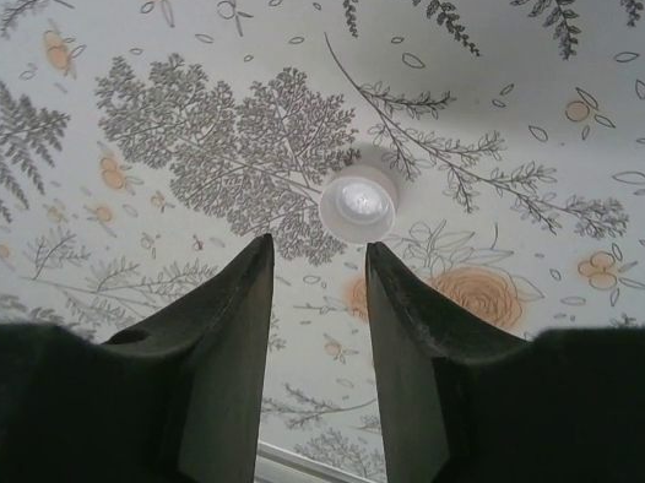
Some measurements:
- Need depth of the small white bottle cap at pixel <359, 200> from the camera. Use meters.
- About 0.195 m.
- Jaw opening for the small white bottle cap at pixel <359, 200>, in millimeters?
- About 33 mm.
